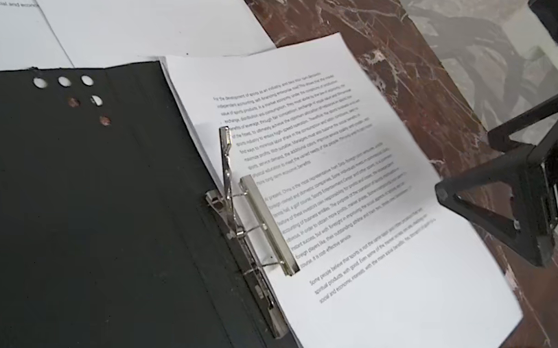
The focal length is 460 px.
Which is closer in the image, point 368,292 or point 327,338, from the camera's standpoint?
point 327,338

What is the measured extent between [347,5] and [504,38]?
0.880ft

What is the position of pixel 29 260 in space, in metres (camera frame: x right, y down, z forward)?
(-0.123, 0.039, 0.234)

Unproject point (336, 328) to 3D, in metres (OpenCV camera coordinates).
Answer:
(0.041, 0.099, 0.328)

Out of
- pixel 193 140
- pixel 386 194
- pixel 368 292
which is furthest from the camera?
pixel 386 194

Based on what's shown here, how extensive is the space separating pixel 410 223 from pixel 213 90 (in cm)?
22.2

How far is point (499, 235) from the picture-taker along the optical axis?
11.62 inches

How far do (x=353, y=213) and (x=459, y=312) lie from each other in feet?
0.434

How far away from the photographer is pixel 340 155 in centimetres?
42.4

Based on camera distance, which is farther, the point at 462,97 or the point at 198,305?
the point at 462,97

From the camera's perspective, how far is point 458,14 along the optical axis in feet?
2.398

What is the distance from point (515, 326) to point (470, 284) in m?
0.070

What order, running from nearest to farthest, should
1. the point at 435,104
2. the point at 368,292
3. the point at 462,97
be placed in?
1. the point at 368,292
2. the point at 435,104
3. the point at 462,97

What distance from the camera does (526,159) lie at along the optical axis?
256mm

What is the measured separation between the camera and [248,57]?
408 mm

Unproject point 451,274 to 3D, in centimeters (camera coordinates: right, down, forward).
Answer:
(16.5, 8.8, 44.5)

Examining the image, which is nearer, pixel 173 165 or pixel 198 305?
pixel 198 305

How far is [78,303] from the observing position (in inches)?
9.41

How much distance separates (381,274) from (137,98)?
231 millimetres

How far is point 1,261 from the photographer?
0.743 feet

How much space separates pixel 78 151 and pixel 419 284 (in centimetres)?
29.2

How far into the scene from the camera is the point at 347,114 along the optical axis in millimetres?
466

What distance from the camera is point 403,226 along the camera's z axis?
43.4cm
